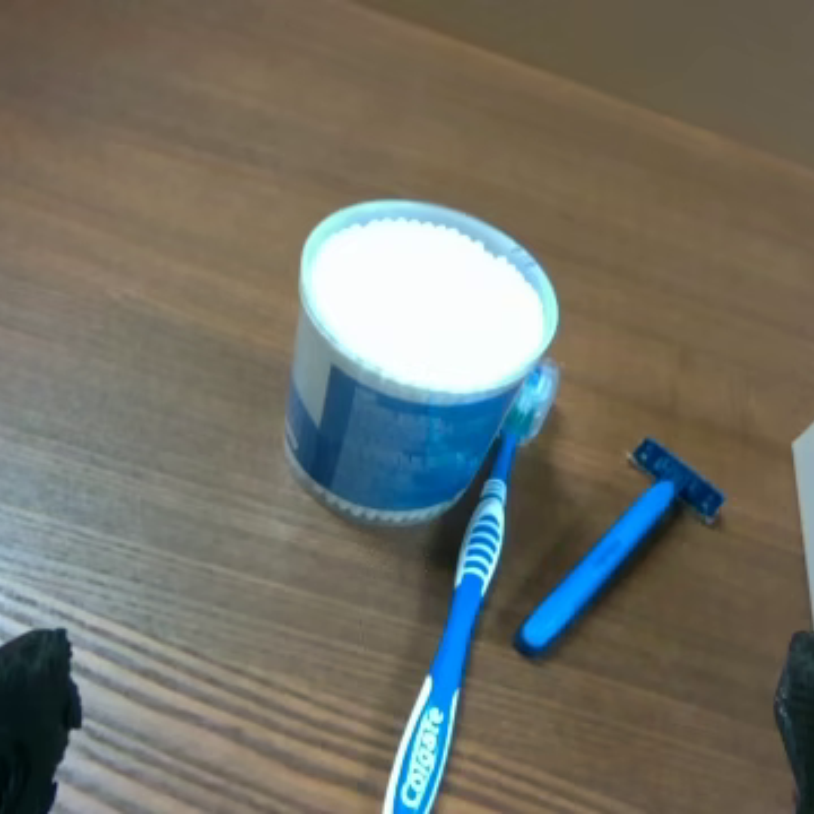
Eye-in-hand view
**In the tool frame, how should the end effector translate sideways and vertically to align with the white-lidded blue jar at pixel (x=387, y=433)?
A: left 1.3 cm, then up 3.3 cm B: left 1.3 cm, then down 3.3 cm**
B: left 1.3 cm, then down 3.3 cm

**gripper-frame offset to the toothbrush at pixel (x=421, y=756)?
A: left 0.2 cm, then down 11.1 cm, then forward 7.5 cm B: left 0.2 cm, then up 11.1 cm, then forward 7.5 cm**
A: left 0.2 cm, then down 11.1 cm, then forward 7.5 cm

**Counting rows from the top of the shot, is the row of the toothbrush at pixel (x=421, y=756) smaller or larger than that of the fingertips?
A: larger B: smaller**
A: larger

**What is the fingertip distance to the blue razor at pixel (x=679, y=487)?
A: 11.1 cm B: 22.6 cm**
B: 22.6 cm

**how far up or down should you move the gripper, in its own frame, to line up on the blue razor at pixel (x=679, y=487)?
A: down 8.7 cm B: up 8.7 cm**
A: down 8.7 cm

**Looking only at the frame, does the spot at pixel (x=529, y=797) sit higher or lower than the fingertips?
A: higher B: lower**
B: lower

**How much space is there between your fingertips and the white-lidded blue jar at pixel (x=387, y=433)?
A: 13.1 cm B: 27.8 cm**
A: 13.1 cm

